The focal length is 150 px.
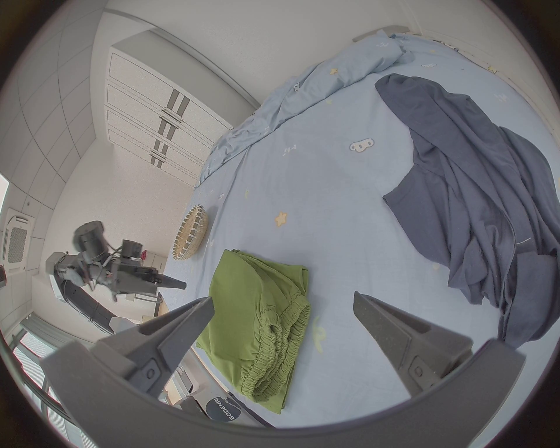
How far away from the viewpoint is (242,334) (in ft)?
0.753

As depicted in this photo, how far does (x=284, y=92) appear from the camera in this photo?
0.568m

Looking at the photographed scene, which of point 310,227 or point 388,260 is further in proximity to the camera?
point 310,227

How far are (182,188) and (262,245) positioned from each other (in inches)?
102.39

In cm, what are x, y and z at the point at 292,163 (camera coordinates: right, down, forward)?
(3.7, -16.9, 40.0)

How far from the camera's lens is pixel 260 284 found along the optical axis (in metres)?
0.245

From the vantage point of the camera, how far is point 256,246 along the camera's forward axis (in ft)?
1.190

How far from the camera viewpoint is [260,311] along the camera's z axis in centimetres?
21.6

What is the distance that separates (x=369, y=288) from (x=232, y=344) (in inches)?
9.75

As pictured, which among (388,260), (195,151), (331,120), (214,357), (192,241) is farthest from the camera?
(195,151)

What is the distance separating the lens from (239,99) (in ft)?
4.185

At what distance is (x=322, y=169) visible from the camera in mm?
317

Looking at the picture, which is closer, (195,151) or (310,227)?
(310,227)

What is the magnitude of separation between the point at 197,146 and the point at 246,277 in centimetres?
177.8

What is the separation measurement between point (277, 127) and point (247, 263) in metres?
0.578

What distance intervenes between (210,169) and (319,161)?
37.00 inches

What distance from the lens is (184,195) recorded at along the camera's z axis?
7.835 ft

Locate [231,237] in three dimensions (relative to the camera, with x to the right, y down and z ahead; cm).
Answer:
(-15.1, 4.0, 46.1)

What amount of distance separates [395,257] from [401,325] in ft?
0.515

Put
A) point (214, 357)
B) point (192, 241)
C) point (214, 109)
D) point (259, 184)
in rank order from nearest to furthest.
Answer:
point (214, 357), point (259, 184), point (192, 241), point (214, 109)

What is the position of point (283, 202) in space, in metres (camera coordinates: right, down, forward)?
(0.011, -0.053, 0.359)

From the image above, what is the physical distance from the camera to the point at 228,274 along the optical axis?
0.303 m

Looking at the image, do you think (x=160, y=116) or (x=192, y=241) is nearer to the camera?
(x=192, y=241)
